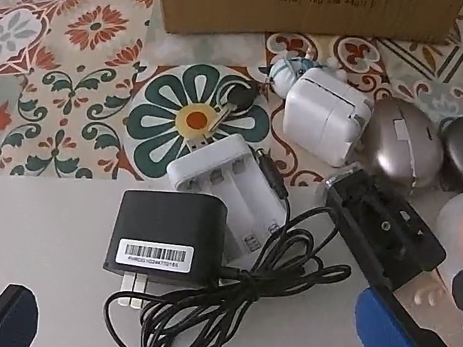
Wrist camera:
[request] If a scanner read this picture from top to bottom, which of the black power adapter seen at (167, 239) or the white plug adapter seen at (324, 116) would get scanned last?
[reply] The black power adapter
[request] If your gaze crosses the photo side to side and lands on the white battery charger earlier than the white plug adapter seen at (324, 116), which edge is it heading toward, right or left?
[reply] Right
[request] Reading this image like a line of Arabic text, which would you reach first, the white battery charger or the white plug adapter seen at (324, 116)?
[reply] The white plug adapter
